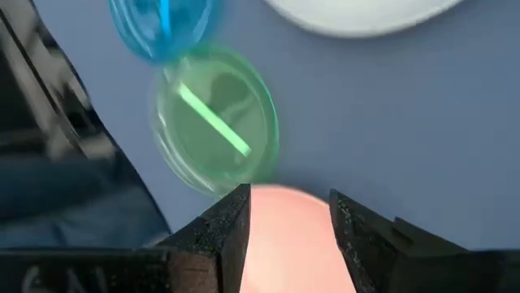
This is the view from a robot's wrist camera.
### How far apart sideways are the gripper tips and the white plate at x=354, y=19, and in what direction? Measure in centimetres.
right by 5.7 cm

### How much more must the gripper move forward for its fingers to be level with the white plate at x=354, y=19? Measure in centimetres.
roughly 11.3 cm

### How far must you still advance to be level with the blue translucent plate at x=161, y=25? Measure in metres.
roughly 0.216 m

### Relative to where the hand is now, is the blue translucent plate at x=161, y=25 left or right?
left

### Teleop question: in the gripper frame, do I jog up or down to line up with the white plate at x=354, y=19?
up

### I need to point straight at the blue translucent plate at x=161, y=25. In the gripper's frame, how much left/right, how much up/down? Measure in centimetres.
left by 12.0 cm, up by 8.1 cm

